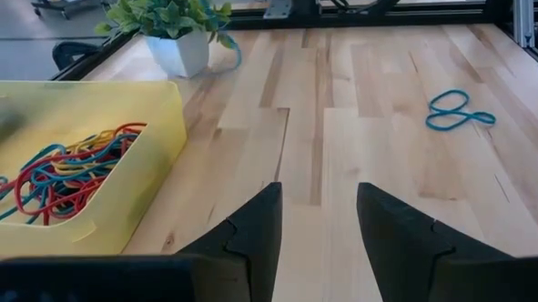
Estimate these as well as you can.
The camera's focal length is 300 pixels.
Question: Estimate how much forward motion is left before the fingertips draw level with the translucent yellow bin at <53, 113>. Tell me briefly.
Answer: Roughly 25.9 centimeters.

Question: In which direction and by how much should the end effector translate sideways to align with the translucent yellow bin at <53, 113>? Tell me briefly.
Answer: For the translucent yellow bin at <53, 113>: 31.3 centimeters left.

